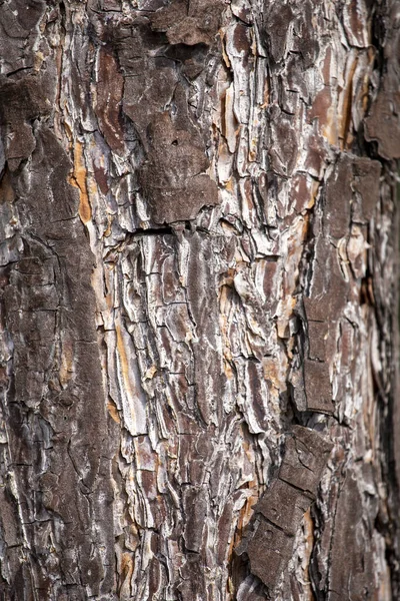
1. Measure how far the spot at <187, 295> and the broken bark fragment near <286, 504> are from each other. No need to be exact.
13 cm
2. From this vantage point, how far off is the broken bark fragment near <286, 504>? No need to be exact.
58 cm
3. Find the depth of the spot at <187, 295>. No need to be exact.
56 cm
4. Please tell me the depth of the spot at <270, 366> as seen from the camera. No need to be exact.
58 cm
5. So how far away from us is the spot at <76, 195> in this picture? No need to be exact.
55 cm
6. Quick check: how far is the spot at <76, 195> from the spot at <270, 366>? No need to be exact.
15 cm
7. What is the distance between the camera and the spot at <10, 151>? No need to be exact.
55 cm
